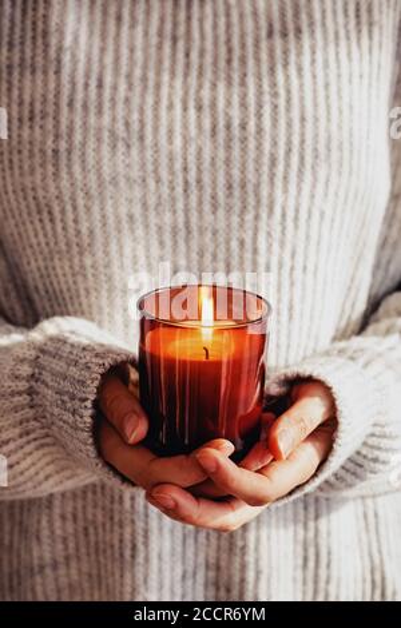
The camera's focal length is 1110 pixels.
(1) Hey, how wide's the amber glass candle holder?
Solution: 71 millimetres.
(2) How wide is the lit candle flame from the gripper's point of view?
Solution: 7 millimetres.
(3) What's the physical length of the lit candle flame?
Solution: 29 millimetres.
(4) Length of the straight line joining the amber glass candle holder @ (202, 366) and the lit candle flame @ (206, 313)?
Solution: 30 millimetres.
